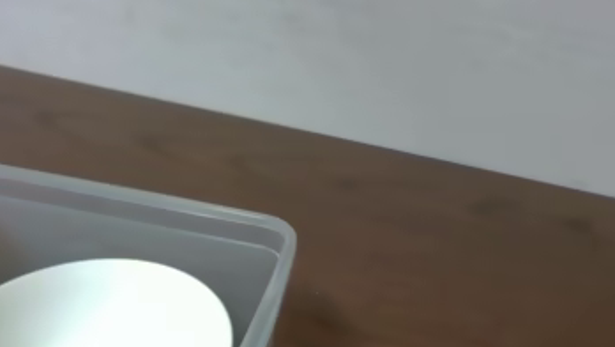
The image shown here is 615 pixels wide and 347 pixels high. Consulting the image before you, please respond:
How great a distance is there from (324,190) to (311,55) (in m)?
0.15

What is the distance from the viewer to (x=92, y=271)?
289 mm

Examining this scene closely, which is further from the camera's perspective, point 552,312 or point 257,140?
point 257,140

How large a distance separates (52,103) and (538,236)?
0.51 m

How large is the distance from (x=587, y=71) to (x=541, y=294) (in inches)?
9.06

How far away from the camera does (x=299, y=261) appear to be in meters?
0.43

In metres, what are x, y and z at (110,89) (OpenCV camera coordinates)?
(-0.217, -0.092, 0.688)

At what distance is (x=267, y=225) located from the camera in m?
0.28

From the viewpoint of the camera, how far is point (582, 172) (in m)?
0.55

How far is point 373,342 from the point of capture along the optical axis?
1.157 ft

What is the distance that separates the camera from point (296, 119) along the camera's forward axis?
0.62 meters

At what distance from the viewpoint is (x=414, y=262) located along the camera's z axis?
0.43m

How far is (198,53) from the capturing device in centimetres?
63.0

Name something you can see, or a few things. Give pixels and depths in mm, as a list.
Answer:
- light wall (536, 29): 511 mm

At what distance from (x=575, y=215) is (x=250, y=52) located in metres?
0.36

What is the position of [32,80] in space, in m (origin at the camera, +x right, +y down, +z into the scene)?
(-0.306, -0.102, 0.703)

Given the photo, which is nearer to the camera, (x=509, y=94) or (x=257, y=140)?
(x=509, y=94)
